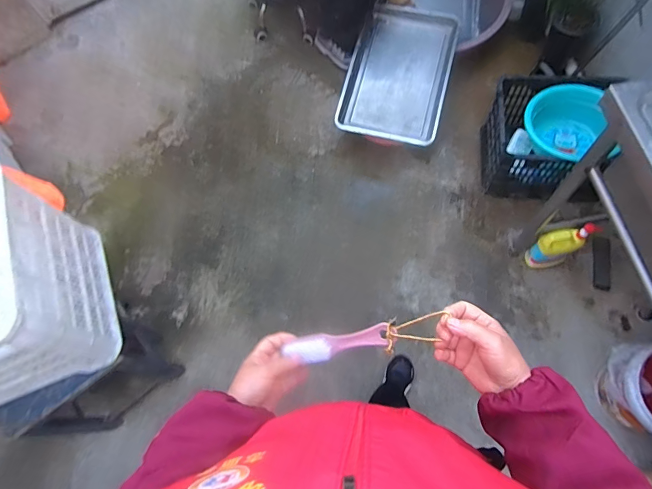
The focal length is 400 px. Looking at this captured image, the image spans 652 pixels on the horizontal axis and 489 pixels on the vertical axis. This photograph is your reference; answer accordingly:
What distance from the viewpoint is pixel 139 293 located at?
151.0 centimetres

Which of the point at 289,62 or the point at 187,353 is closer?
the point at 187,353

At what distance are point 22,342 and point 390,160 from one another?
51.12 inches

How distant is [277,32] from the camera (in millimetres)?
1868

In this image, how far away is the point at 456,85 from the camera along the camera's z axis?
177.6 centimetres

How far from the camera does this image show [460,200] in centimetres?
152.7

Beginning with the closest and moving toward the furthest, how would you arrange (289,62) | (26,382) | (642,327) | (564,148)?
(26,382) → (642,327) → (564,148) → (289,62)

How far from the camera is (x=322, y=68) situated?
185.1 centimetres

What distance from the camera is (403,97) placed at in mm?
1570

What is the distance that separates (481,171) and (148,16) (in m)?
1.636

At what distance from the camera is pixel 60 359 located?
93.7 cm

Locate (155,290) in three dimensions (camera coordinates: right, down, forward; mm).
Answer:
(-622, 174, 1518)

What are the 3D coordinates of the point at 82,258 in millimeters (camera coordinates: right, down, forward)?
(-607, 38, 1053)

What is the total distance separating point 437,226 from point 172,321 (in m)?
1.034

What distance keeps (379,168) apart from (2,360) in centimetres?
128.2

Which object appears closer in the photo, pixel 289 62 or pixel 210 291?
pixel 210 291

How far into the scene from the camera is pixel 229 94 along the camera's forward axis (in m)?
1.792

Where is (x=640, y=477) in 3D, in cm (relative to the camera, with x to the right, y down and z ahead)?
(29.0, 21.4, 32.9)

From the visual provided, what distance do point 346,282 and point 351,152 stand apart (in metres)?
0.550

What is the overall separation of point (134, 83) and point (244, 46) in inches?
20.21

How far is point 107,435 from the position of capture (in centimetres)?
135.3

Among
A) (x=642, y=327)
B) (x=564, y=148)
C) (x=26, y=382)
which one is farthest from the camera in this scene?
(x=564, y=148)
